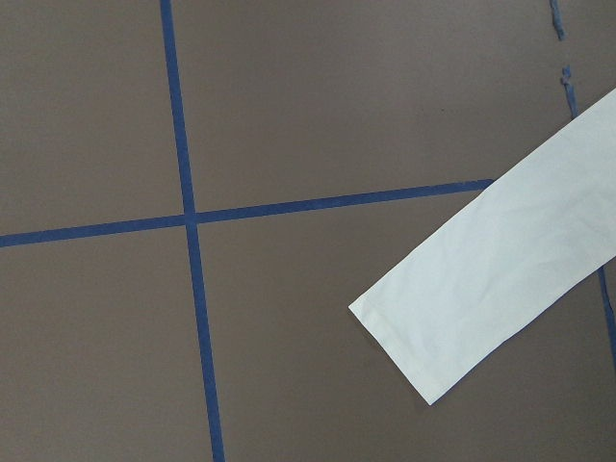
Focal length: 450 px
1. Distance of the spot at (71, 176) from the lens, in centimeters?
39.9 cm
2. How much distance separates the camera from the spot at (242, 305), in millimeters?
409 mm
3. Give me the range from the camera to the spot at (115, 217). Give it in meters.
0.401 m
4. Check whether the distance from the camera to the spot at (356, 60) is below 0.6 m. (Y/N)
Y
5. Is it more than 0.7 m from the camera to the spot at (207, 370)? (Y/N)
N
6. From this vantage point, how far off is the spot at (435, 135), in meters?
0.445 m
